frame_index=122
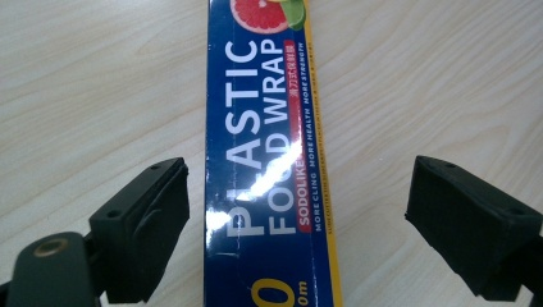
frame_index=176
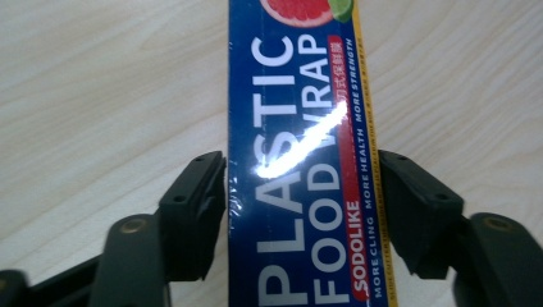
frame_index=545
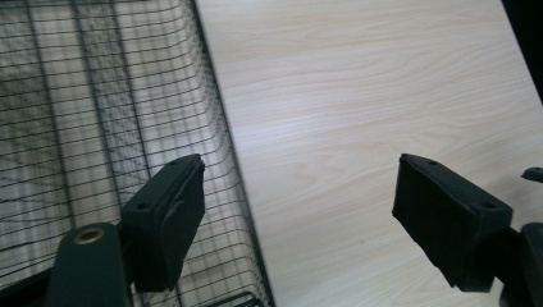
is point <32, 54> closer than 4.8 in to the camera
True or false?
False.

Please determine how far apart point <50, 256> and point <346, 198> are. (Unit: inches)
About 12.2 in.

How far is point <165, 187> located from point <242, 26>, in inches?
About 12.3 in.

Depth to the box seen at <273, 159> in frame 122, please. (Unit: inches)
About 4.3 in.

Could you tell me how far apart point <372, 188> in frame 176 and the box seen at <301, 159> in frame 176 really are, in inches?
About 0.9 in.

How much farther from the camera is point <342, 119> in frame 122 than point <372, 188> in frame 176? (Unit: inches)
4.0 in.

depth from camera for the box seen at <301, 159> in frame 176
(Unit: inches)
About 3.3 in.

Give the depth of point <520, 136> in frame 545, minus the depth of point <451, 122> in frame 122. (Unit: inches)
9.0 in.

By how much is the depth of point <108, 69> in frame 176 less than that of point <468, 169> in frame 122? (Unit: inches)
2.1 in.

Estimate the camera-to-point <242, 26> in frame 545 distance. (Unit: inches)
About 13.3 in.

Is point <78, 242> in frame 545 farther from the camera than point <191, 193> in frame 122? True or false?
False.

